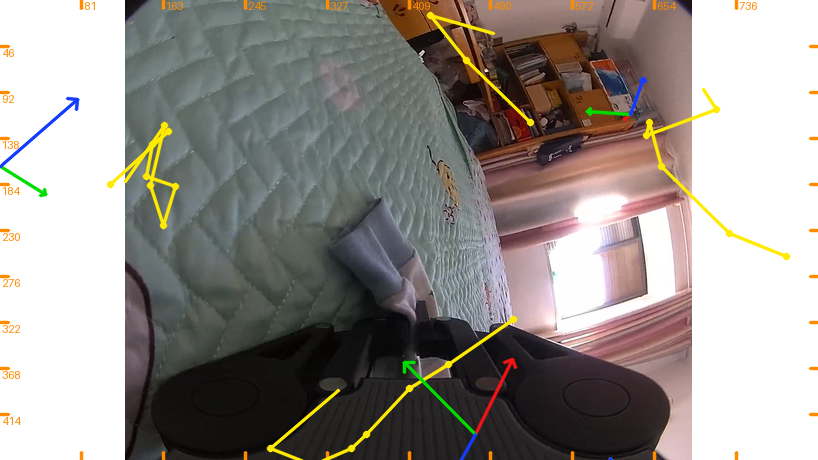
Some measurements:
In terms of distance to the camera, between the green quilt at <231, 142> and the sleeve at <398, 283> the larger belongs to the sleeve.
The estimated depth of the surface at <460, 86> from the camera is six feet.
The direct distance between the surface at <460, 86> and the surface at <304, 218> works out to seven feet.
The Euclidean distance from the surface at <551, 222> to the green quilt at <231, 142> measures eight feet.
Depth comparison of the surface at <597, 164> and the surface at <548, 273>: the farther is the surface at <548, 273>.
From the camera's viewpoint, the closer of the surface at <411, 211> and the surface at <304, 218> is the surface at <304, 218>.
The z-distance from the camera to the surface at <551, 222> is seven feet.
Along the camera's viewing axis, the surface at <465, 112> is six feet out.
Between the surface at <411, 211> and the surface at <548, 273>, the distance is eight feet.
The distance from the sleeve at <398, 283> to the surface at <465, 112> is seven feet.
